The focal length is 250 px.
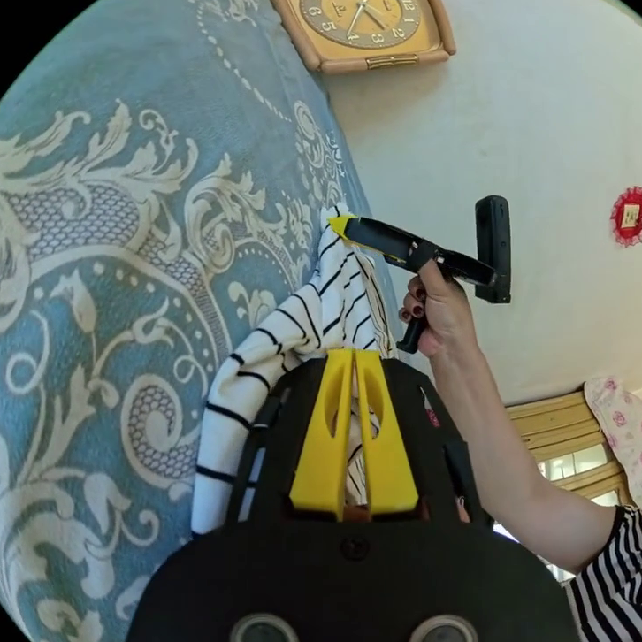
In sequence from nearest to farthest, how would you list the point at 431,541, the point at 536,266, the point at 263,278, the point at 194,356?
the point at 431,541 → the point at 194,356 → the point at 263,278 → the point at 536,266

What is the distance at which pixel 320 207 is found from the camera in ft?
1.04

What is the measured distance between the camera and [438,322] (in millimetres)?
250

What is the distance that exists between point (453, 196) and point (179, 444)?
87.9cm

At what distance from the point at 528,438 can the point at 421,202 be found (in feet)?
5.90

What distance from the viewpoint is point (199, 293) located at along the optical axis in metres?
0.11

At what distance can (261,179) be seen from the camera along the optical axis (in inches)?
7.22

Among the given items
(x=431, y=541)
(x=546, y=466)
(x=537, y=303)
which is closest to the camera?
(x=431, y=541)

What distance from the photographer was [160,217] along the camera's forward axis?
92mm

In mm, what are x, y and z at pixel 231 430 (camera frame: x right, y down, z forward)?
(-40, 46, 97)

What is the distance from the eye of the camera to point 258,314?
6.11 inches

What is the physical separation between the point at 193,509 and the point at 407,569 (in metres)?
0.08

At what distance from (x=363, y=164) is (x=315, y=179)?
0.45 m

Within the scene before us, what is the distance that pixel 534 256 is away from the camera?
0.73 metres

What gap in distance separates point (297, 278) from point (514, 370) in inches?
64.23

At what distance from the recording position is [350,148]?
62.5cm

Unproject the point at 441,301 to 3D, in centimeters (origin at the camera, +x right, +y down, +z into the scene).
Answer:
(12.7, -2.3, 24.3)

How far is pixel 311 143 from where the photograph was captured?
1.077 feet

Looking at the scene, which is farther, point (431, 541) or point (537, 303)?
point (537, 303)

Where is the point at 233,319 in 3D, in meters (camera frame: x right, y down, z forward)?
(-0.048, -0.002, 0.132)

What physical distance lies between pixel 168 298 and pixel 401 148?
0.77 m

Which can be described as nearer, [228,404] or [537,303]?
[228,404]

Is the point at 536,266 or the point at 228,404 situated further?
the point at 536,266
